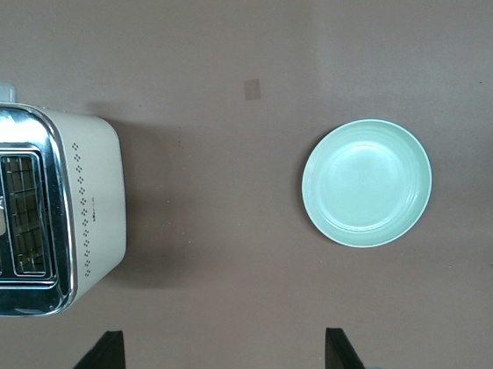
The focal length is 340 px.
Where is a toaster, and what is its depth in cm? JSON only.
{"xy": [46, 220], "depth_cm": 37.8}
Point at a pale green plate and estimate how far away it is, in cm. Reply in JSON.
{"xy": [367, 173], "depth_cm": 53.4}
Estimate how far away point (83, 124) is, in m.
0.436
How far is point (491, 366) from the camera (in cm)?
59.9
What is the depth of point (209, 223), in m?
0.561
